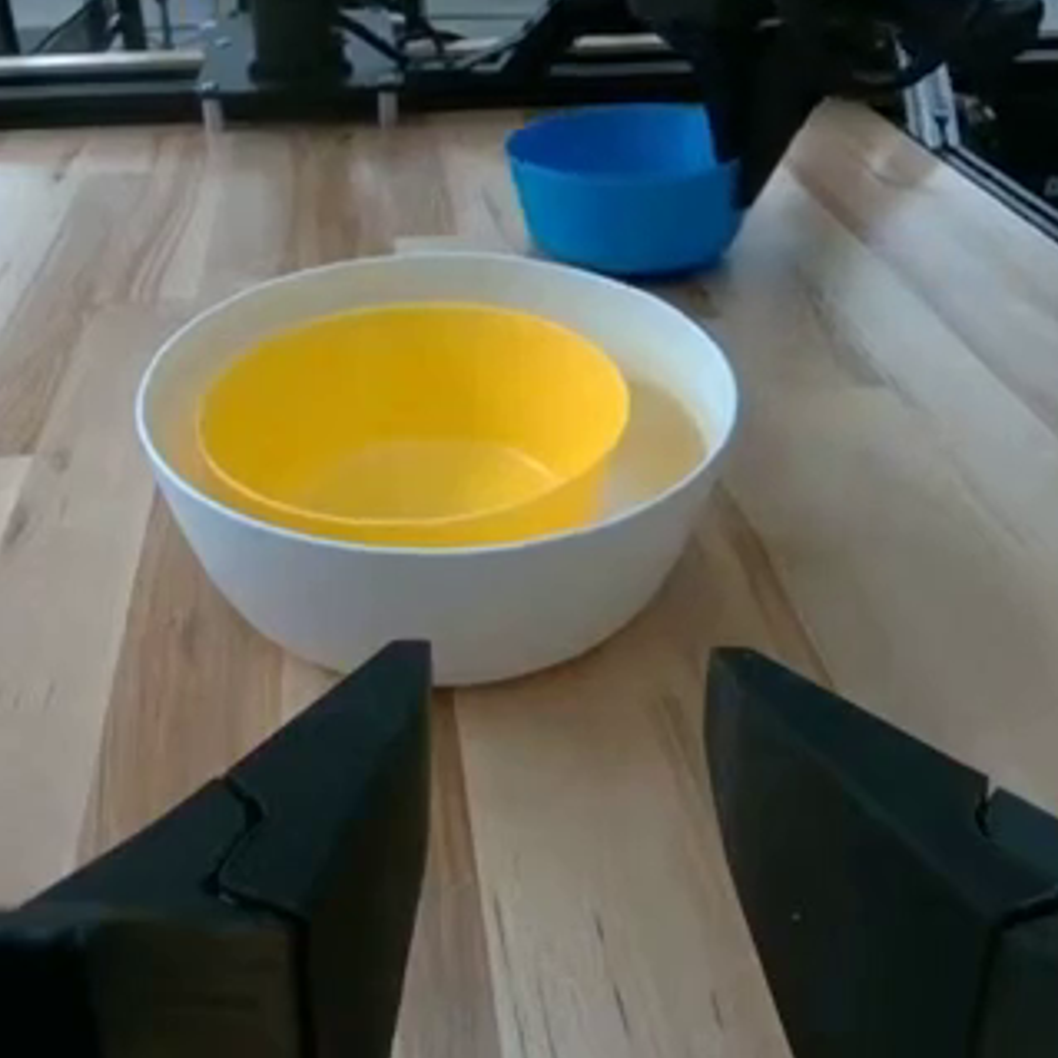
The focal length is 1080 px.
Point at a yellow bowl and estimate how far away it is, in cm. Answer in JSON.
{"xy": [416, 416], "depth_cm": 36.3}
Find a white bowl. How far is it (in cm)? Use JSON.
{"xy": [465, 605], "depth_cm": 25.3}
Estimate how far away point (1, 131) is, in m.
0.699
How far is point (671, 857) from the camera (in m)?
0.239
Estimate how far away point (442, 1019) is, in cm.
21.0
